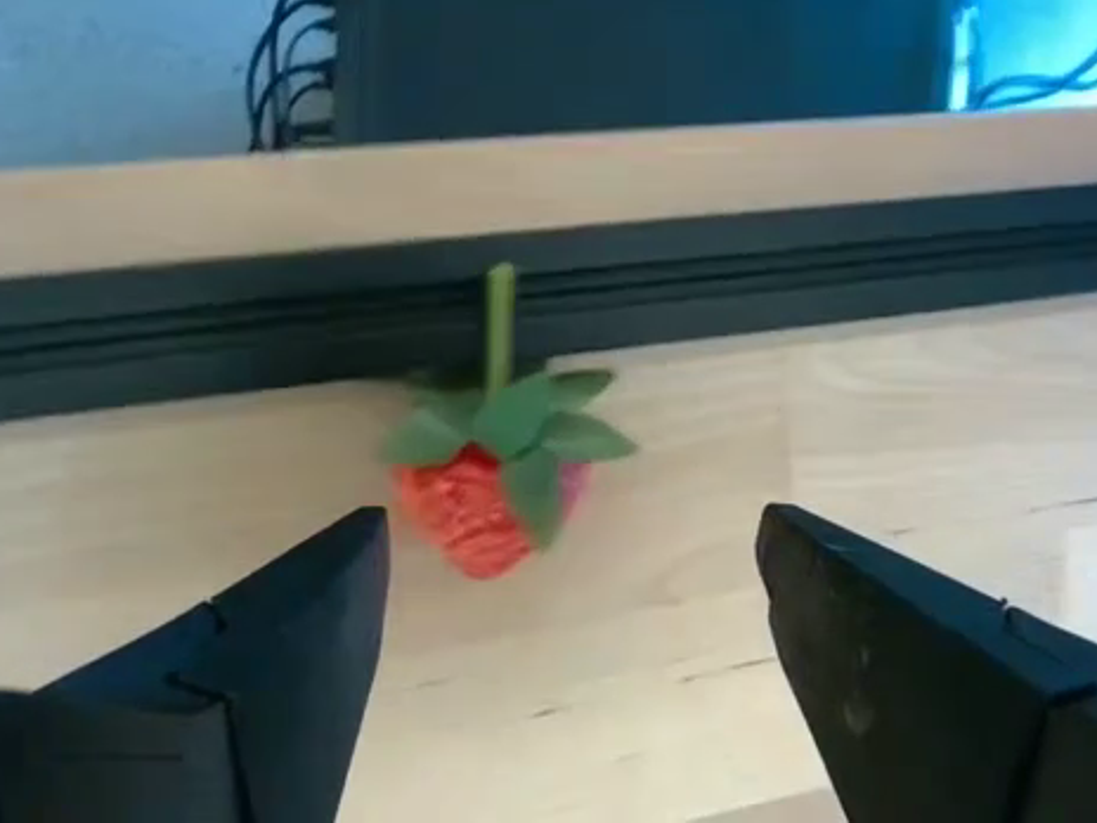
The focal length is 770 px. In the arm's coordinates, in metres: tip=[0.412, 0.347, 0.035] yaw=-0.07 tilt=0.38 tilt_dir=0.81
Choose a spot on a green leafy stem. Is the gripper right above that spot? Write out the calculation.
Green leafy stem: pixel (521, 412)
Going straight down, the gripper lands at: (536, 526)
Error right in the picture ≈ -0.001 m
Error up in the picture ≈ 0.017 m
Picture right, in the arm's axes = (cos(yaw), sin(yaw)) = (cos(-0.07), sin(-0.07)) = (0.998, -0.070)
Picture up, in the arm's axes = (-sin(yaw), cos(yaw)) = (0.070, 0.998)
Move = error right × picture right + error up × picture up = -0.001 × (0.998, -0.070) + 0.017 × (0.070, 0.998) = (0.000, 0.017) m
Target = tip + move = (0.412, 0.347) + (0.000, 0.017) = (0.412, 0.364) m
Distance to move = √(0.000² + 0.017²) = 0.017 m
Lined up (within 0.02 m)? 0.017 < 0.02, so yes
